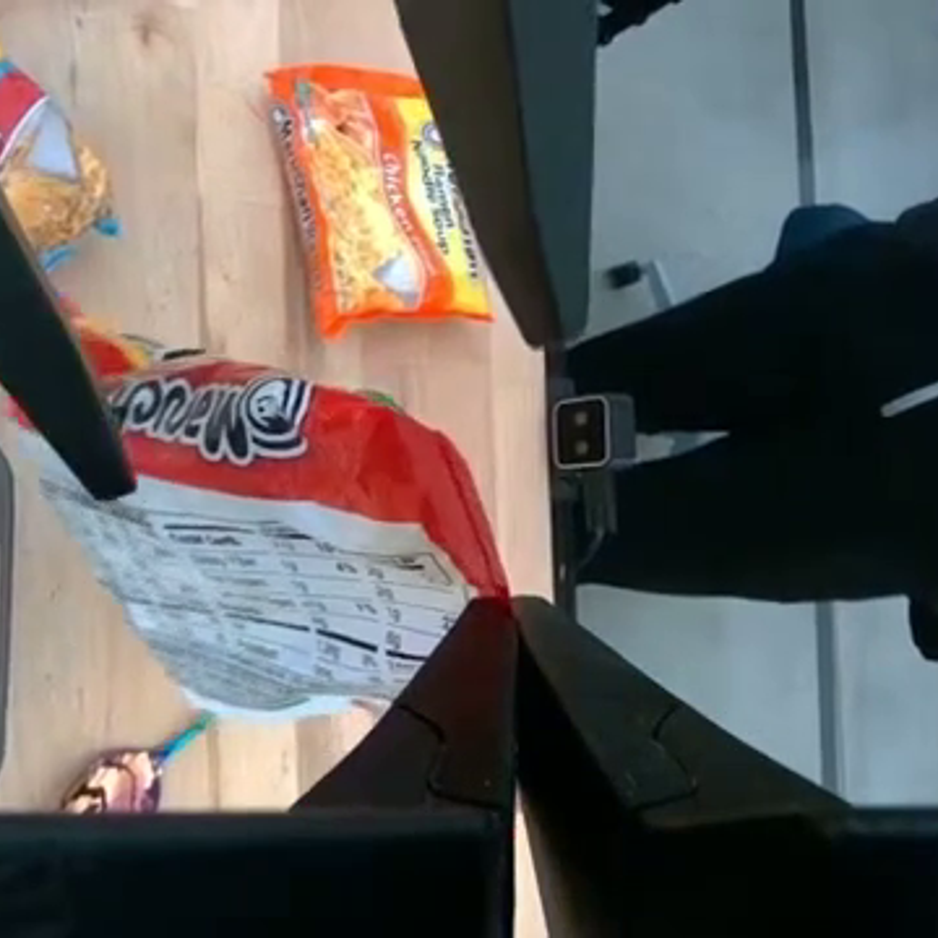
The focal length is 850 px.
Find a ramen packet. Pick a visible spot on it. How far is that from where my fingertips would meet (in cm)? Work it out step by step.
Where the fingertips would meet: pixel (499, 626), depth ≈ 11.0 cm
Ramen packet: pixel (394, 264), depth ≈ 44.4 cm
Ahead = object depth − fingertip depth = 44.4 − 11.0 = 33.4 cm
Right of the fingertips ≈ -2.4 cm
Down from the fingertips ≈ -13.1 cm
Distance = √(ahead² + right² + down²) = √(33.4² + (-2.4)² + (-13.1)²) = 36.0 cm
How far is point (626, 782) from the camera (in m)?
0.062
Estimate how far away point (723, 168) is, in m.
2.020
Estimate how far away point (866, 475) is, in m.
0.797
